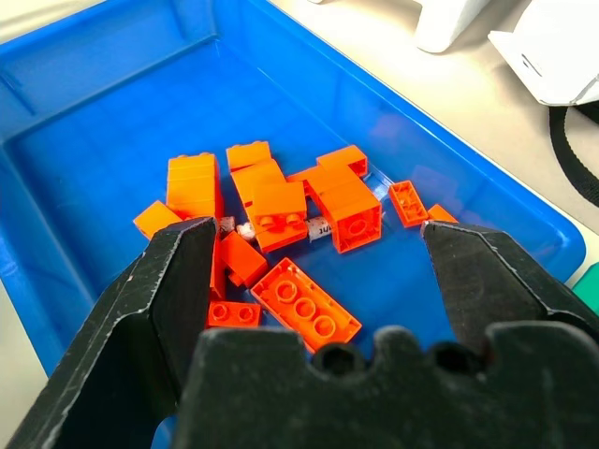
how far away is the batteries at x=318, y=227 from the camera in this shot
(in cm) 21.5 centimetres or so.
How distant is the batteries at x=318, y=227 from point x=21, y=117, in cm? roughly 23.3 centimetres
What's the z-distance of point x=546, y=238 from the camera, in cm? That's 17.5 centimetres.
